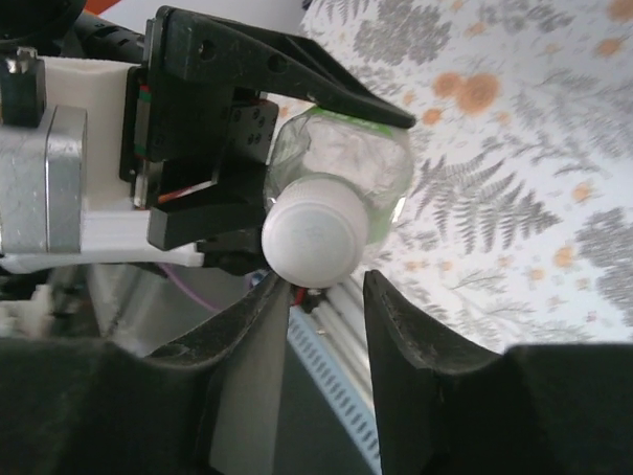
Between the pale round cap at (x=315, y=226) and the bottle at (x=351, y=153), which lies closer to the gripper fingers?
the pale round cap
